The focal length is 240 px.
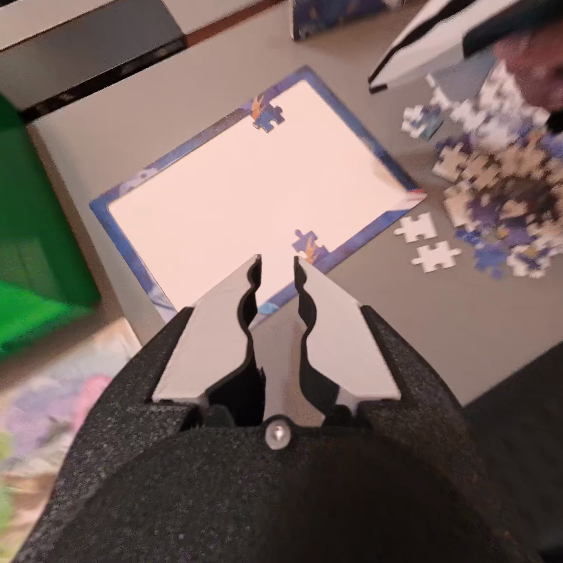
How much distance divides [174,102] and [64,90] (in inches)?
5.24

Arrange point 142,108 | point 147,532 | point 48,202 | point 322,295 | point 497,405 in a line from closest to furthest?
point 147,532, point 322,295, point 497,405, point 48,202, point 142,108

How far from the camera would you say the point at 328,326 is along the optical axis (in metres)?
0.085

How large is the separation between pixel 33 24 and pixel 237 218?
0.369 m

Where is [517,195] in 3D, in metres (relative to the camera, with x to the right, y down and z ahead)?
(0.257, -0.093, 0.257)

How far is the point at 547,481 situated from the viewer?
0.193 metres

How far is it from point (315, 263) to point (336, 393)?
0.187 m

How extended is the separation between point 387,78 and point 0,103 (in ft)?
1.256

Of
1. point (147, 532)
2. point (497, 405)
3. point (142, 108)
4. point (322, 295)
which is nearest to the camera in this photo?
point (147, 532)

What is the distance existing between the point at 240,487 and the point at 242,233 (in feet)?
0.749

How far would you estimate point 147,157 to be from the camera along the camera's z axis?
0.266 m

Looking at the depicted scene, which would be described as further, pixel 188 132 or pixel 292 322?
pixel 188 132

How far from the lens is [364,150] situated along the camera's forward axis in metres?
0.267

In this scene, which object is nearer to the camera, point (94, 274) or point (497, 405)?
point (497, 405)

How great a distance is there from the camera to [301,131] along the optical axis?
0.271 metres

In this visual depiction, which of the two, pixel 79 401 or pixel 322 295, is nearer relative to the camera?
pixel 322 295

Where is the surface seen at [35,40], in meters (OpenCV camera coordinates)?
(-0.305, -0.298, 0.293)

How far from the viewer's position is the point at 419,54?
163 millimetres

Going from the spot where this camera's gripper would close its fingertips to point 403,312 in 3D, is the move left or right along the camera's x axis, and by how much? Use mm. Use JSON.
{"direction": "right", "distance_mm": 123}

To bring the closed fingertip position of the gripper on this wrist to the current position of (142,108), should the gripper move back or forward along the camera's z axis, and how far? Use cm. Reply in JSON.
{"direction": "forward", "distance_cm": 12.4}

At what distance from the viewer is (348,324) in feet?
0.282

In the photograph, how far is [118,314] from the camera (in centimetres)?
23.7

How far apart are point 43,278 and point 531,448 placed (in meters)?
0.412

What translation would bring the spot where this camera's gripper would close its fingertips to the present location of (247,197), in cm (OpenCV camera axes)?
(-3.7, -7.8, 10.6)

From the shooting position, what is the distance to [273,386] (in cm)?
22.6

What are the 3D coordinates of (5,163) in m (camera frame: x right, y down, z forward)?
(-0.237, -0.102, 0.203)

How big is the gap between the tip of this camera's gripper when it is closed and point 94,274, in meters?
0.214
